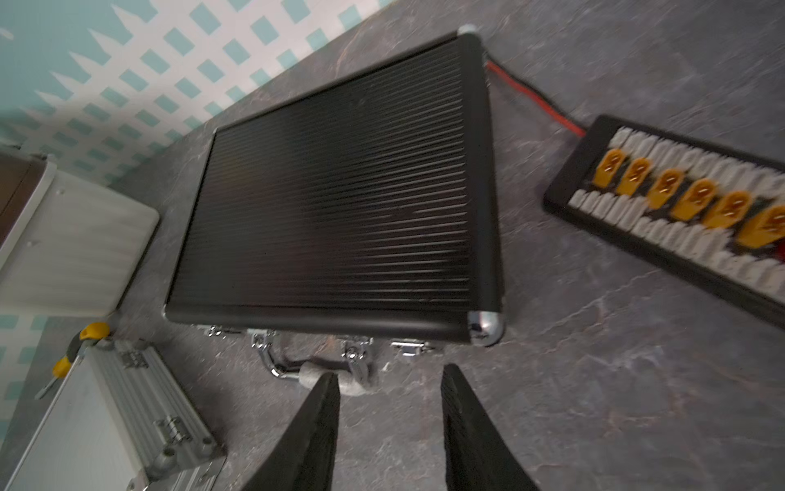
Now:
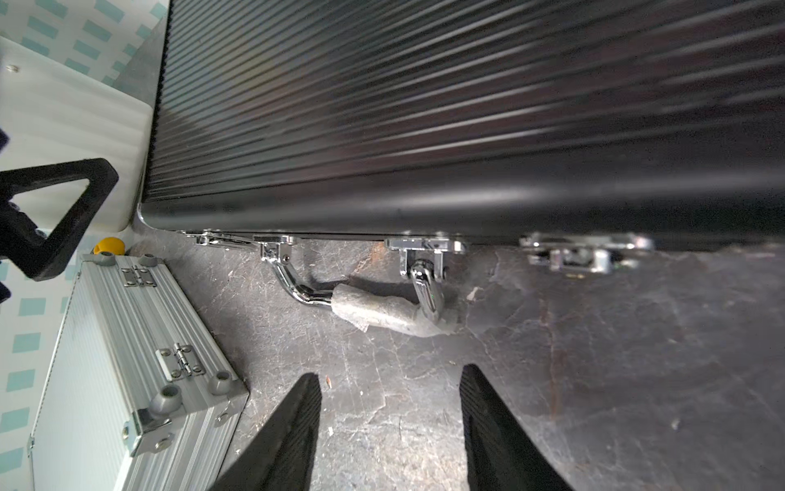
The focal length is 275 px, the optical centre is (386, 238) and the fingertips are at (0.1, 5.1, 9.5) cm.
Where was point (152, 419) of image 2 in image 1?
[153, 475]
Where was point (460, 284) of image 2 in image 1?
[379, 361]
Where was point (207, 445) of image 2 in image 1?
out of view
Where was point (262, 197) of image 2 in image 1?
[263, 311]
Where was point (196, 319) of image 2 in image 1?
[181, 396]
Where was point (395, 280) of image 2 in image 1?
[340, 360]
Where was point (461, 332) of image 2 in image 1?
[379, 391]
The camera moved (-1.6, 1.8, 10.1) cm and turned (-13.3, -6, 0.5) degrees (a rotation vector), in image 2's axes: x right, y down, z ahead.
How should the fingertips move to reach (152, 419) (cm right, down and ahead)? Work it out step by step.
In image 1: (153, 475)
Lens distortion: small
With the camera's turn undone = (153, 475) rotated by (13.3, 6, -0.5) degrees = (228, 371)
Shift in x = 228 - 152 = 76 px
Pixels from centre = 228 - 386 = -158 px
Depth = (focal length × move right - pixels from centre × move ahead) / shift = (275 × (-1.6) - (-158) × 10.1) / 76 = (-440 - (-1595.8)) / 76 = 1155.8 / 76 = 15.2 cm
Right of the camera ≈ -13.0 cm
Down from the camera ≈ 9.3 cm
From the fingertips = (right, down, depth) - fingertips = (-13.0, 9.3, 15.2) - (0.1, 5.1, 9.5) = (-13.1, 4.2, 5.7) cm
Between the fingers? no
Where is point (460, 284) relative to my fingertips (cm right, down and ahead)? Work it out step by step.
In image 1: (379, 361)
Lens distortion: small
With the camera's turn undone = (379, 361) rotated by (13.3, 6, -0.5) degrees = (408, 291)
Shift in x = 408 - 460 = -52 px
Pixels from centre = 408 - 386 = 22 px
Depth = (focal length × move right - pixels from centre × move ahead) / shift = (275 × (-1.6) - 22 × 10.1) / (-52) = (-440 - 222.2) / (-52) = -662.2 / (-52) = 12.7 cm
Right of the camera = (x - centre x) × depth / focal length = (460 - 386) × 12.7 / 275 = 3.4 cm
Down from the camera = (y - centre y) × depth / focal length = (284 - 238) × 12.7 / 275 = 2.1 cm
From the fingertips = (right, down, depth) - fingertips = (3.4, 2.1, 12.7) - (0.1, 5.1, 9.5) = (3.3, -3.0, 3.2) cm
Between the fingers? no
